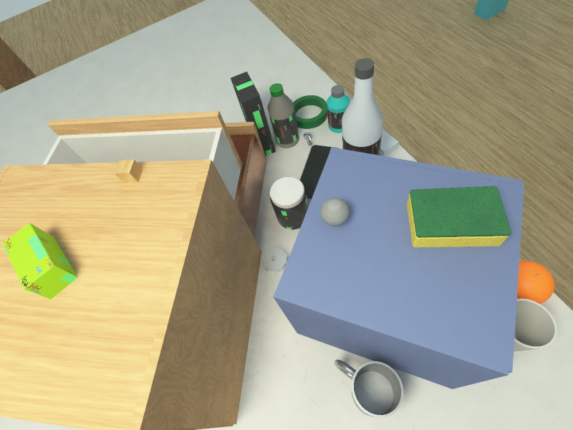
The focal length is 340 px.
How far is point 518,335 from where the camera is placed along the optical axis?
567 mm

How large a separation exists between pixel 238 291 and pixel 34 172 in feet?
1.202

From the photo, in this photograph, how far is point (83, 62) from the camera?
48.96 inches

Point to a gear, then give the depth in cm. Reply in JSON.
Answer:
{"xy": [277, 263], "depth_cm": 70.2}

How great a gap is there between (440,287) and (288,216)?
346 millimetres

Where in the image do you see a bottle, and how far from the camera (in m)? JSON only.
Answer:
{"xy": [283, 117], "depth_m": 0.785}

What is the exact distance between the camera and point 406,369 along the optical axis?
1.800ft

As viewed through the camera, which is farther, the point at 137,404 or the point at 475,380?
the point at 475,380

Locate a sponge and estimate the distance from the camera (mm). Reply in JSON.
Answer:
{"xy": [457, 217], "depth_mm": 417}

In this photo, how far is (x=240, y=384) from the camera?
1.961 ft

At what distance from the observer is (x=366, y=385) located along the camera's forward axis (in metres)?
0.573

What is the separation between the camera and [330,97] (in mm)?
806

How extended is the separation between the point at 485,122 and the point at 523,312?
5.710 ft

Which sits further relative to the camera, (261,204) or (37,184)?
(261,204)

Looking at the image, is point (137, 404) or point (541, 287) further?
point (541, 287)

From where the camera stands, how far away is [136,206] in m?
0.451

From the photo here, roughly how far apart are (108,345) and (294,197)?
1.342ft

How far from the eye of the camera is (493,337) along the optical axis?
0.376 m

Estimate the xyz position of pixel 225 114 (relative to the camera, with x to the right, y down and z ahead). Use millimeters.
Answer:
(-177, -290, 978)

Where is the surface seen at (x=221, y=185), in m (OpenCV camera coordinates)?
(-0.097, -0.043, 0.508)
